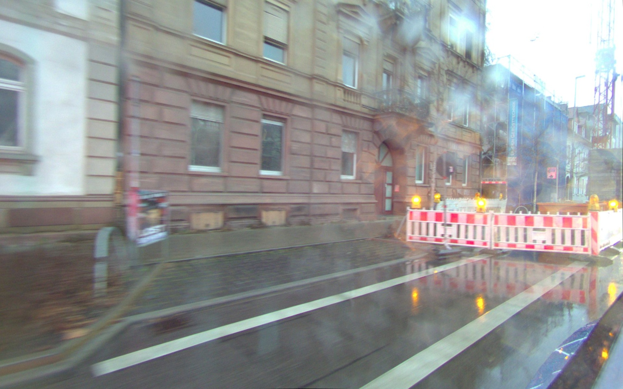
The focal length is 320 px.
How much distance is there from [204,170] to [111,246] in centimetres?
363

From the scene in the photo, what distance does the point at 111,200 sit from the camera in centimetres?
769

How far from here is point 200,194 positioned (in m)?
9.03

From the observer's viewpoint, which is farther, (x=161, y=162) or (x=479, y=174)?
(x=479, y=174)

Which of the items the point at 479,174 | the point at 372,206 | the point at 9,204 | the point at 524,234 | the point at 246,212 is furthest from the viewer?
the point at 479,174

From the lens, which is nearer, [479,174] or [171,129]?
[171,129]

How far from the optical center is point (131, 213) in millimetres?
5916

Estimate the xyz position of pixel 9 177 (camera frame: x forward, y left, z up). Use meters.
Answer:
(6.59, 6.09, 0.27)

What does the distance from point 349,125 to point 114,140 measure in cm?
821

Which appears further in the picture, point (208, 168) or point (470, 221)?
point (208, 168)

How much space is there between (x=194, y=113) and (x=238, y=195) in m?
2.59

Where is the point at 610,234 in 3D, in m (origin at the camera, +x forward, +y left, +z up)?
(8.75, -8.23, -1.13)

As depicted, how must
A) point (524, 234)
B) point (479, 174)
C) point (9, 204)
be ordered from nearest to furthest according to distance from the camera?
point (9, 204) → point (524, 234) → point (479, 174)

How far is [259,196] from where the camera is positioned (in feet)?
33.8

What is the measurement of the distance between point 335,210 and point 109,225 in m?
7.47

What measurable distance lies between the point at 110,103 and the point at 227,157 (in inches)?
126

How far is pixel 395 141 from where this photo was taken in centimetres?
1527

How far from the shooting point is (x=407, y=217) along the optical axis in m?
9.57

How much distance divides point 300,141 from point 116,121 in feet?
18.4

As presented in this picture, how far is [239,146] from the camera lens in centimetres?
981

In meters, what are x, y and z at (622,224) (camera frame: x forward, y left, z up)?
(10.20, -9.98, -1.03)

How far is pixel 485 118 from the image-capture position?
21513 millimetres

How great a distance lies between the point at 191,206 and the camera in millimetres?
8915
